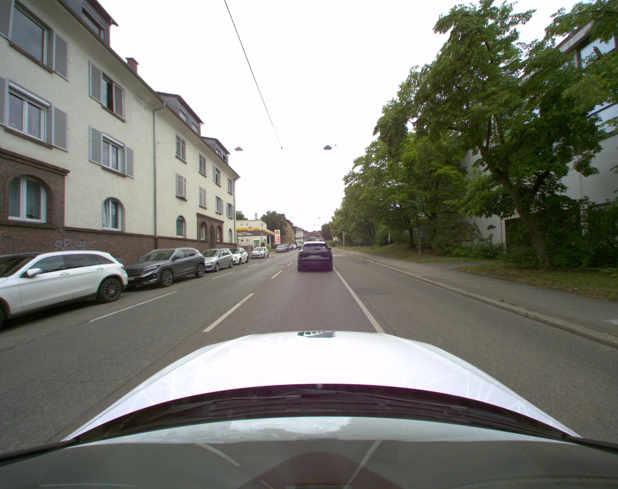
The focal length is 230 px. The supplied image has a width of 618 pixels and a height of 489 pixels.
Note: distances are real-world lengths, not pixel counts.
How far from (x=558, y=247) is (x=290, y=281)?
9569 mm

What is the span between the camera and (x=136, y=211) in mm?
13704

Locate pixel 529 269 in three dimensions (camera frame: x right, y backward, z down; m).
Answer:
(7.70, -8.21, 0.93)

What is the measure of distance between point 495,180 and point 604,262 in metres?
4.12

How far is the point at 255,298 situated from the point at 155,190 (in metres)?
13.6

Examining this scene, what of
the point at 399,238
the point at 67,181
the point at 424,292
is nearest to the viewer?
the point at 424,292

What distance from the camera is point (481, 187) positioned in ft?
35.4

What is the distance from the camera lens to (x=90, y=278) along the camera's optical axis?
659 cm

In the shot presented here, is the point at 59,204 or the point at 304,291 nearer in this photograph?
the point at 304,291

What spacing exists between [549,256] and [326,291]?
783cm

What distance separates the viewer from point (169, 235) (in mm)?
16760

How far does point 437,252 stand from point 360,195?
325 inches

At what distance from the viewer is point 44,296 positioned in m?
5.44

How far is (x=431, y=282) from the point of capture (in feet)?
27.8

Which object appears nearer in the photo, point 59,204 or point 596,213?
point 596,213

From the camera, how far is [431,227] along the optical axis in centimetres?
1682

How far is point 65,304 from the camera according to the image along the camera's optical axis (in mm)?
5965

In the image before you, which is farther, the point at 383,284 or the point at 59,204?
the point at 59,204

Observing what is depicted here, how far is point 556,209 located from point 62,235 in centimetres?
1902

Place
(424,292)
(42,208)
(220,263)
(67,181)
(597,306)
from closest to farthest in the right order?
(597,306) → (424,292) → (42,208) → (67,181) → (220,263)

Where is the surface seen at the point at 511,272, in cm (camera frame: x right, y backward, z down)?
(715, -832, 102)

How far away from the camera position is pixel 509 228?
10068 millimetres

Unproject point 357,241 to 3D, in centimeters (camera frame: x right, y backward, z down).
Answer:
(987, -5228, -28)
